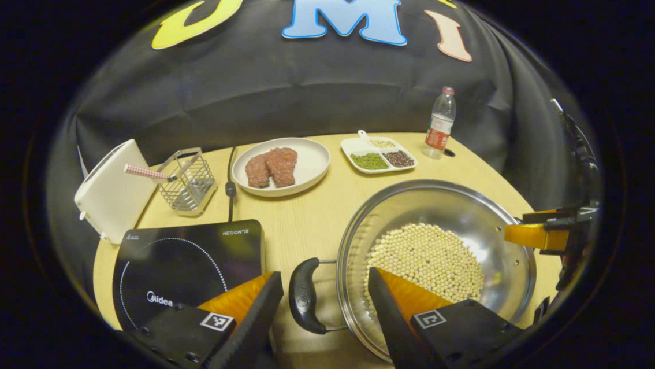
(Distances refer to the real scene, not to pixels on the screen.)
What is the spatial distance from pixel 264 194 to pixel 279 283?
183 millimetres

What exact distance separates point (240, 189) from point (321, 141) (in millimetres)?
259

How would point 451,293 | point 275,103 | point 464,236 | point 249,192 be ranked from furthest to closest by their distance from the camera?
point 275,103
point 249,192
point 464,236
point 451,293

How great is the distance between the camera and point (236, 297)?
0.087 m

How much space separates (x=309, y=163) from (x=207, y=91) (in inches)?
13.79

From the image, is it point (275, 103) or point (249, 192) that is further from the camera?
point (275, 103)

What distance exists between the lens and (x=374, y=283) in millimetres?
119

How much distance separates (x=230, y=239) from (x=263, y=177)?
0.166 metres

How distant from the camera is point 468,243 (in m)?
0.202

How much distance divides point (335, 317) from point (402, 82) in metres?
0.600

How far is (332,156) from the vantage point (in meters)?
0.414

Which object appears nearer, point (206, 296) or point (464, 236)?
point (206, 296)

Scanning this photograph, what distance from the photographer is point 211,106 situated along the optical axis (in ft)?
1.220

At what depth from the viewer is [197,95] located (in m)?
0.335

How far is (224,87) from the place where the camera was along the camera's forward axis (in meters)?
0.347

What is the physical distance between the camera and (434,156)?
416 millimetres

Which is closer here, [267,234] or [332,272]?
[332,272]

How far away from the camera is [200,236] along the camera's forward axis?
17.4 cm

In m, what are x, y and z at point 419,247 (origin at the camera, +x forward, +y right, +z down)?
(0.208, 0.122, 0.092)

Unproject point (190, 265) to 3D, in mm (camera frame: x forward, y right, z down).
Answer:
(140, -147, 97)

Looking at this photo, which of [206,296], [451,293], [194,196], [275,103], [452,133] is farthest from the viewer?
[452,133]

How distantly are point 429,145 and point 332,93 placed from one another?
0.951 feet

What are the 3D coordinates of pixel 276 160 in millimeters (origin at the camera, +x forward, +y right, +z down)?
(338, -97, -52)
